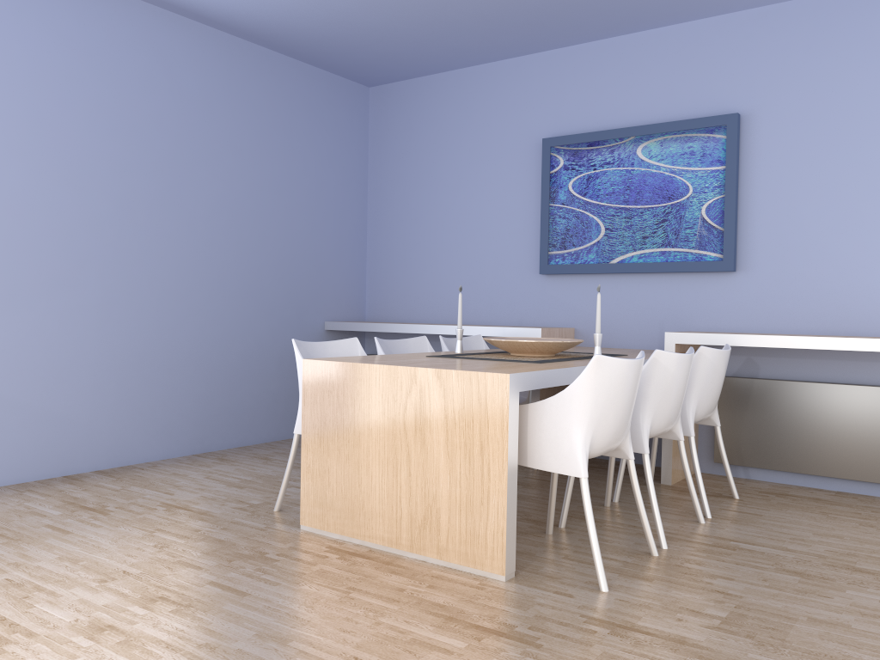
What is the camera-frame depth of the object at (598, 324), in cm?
346.1
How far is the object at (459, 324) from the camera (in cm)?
390.4
